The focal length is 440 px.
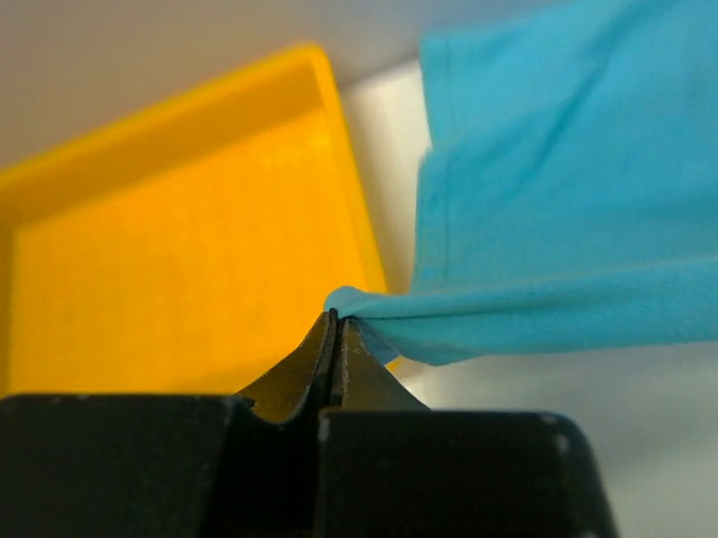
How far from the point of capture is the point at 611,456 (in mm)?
255

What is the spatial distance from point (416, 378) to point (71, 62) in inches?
12.53

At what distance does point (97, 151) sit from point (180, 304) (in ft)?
0.464

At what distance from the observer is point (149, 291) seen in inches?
14.36

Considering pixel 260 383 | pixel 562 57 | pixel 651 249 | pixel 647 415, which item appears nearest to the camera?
pixel 260 383

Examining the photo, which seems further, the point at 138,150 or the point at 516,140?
the point at 138,150

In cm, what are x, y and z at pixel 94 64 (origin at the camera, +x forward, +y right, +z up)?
(30.1, -18.2, 14.4)

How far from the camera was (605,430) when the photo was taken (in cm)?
25.9

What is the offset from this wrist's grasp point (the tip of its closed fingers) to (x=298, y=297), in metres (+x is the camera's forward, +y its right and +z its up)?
(0.180, -0.038, -0.002)

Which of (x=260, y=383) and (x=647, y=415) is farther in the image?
(x=647, y=415)

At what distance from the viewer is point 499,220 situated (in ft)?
1.010

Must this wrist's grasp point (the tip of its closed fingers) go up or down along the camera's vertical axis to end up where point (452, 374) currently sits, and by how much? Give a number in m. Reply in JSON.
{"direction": "down", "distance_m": 0.051}

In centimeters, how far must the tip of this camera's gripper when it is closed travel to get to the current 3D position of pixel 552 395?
18.7

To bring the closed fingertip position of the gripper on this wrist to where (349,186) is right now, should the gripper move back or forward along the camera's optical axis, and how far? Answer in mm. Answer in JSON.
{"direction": "forward", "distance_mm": 157}

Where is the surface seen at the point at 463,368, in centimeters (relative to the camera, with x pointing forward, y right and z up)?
(29.0, 7.0, -6.4)

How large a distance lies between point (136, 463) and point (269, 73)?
33.7 centimetres

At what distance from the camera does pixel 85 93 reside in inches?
12.67

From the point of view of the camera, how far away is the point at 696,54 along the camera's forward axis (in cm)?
30.1

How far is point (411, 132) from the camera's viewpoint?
348mm

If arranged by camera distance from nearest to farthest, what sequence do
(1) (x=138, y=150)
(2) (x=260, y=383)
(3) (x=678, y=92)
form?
(2) (x=260, y=383)
(3) (x=678, y=92)
(1) (x=138, y=150)

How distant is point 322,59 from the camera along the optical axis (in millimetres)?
320

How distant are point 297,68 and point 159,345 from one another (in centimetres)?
23.9

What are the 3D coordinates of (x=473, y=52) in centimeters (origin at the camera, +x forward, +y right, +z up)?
(34.7, 9.3, 17.5)

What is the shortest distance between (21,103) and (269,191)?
188 mm

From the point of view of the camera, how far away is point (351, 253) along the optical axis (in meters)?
0.328

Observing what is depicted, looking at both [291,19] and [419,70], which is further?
[419,70]

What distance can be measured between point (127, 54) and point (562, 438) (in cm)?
35.8
